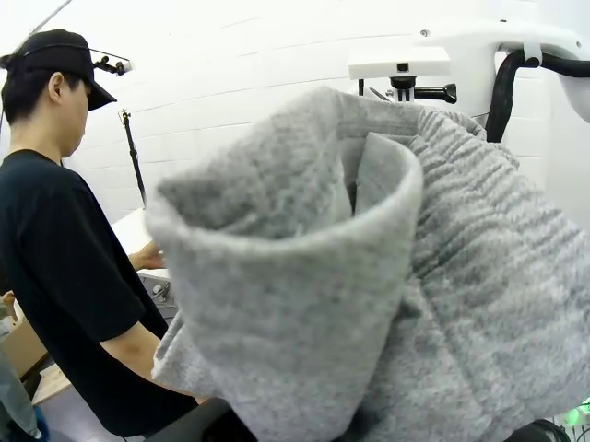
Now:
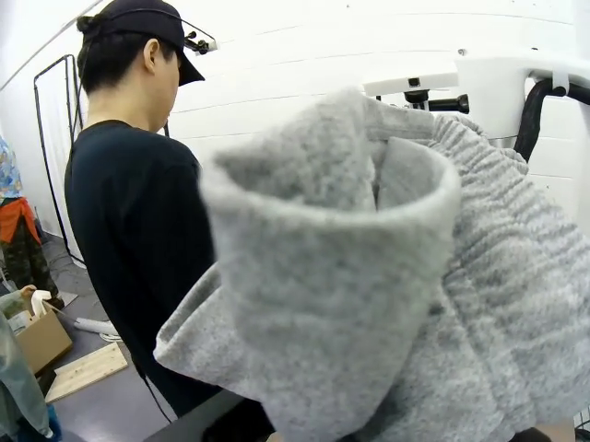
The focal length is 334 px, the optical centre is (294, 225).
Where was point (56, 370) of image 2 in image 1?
[41, 372]
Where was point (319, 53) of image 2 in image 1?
[274, 44]
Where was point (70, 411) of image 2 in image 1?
[56, 411]
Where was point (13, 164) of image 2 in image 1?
out of view
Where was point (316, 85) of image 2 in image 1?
[272, 76]
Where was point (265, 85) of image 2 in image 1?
[223, 78]
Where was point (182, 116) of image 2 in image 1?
[146, 114]
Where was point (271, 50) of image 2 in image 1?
[227, 43]
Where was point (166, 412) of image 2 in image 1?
hidden
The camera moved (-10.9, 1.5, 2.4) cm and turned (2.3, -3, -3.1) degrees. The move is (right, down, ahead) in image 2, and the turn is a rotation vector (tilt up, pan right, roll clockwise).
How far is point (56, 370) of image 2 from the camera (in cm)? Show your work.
Match in image 1: (41, 372)
Lens distortion: too large to triangulate
Depth by eye ≈ 173.1 cm
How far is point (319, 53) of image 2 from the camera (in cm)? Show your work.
Match in image 1: (274, 44)
Lens distortion: too large to triangulate
Depth by eye ≈ 165.7 cm
